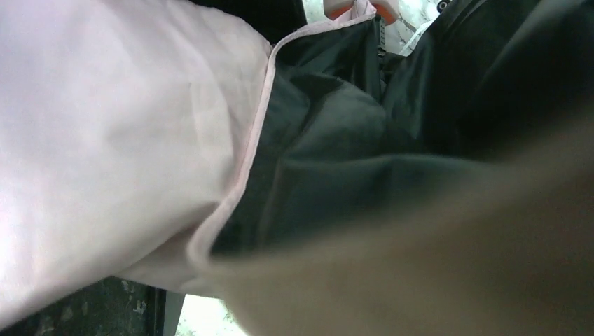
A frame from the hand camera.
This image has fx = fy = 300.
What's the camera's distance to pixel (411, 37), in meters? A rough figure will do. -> 0.17 m
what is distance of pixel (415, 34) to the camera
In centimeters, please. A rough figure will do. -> 17 cm
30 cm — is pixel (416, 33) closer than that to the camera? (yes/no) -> Yes
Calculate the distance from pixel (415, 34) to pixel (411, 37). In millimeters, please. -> 3 mm
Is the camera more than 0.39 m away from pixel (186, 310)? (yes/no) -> No
